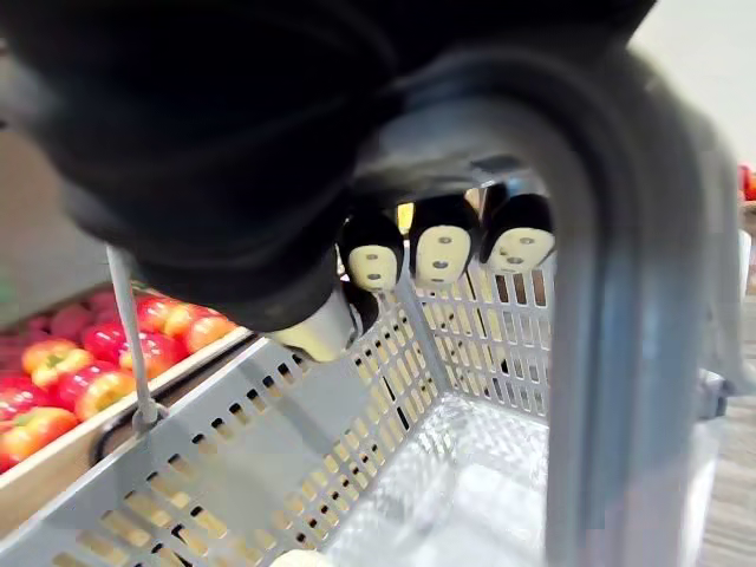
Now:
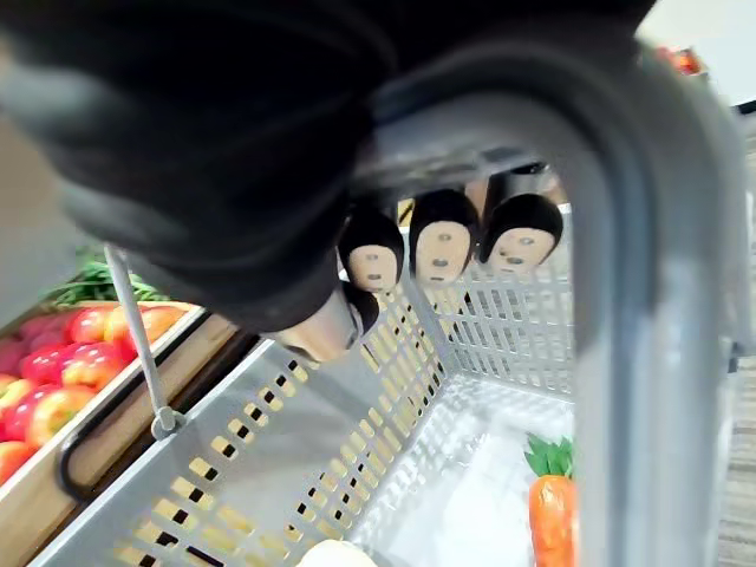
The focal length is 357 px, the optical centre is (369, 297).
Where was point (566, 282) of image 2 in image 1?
hidden
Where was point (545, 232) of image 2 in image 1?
on the gripper
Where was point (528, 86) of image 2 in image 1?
on the gripper
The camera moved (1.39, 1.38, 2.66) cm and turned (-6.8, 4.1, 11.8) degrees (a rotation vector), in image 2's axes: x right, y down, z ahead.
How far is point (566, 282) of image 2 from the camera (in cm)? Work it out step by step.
In image 1: hidden, so can't triangulate
Depth by eye: about 25.6 cm
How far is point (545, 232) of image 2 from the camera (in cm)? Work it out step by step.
In image 1: it moves with the camera, so can't triangulate
Depth by eye: about 9.1 cm
